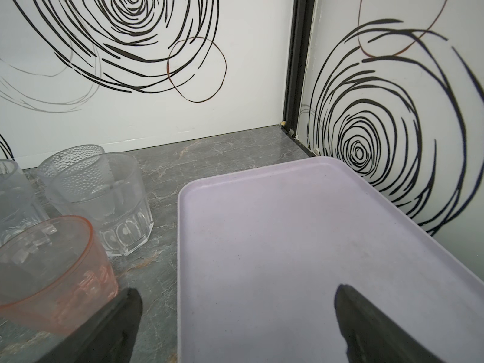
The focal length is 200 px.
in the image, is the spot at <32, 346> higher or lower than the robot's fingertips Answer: Lower.
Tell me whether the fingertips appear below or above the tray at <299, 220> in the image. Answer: Below.
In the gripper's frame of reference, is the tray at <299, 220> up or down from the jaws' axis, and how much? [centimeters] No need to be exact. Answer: Down: 8 cm.
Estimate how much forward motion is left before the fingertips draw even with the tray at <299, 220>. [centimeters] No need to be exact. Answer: 15 cm.
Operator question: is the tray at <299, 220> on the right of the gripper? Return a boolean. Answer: True
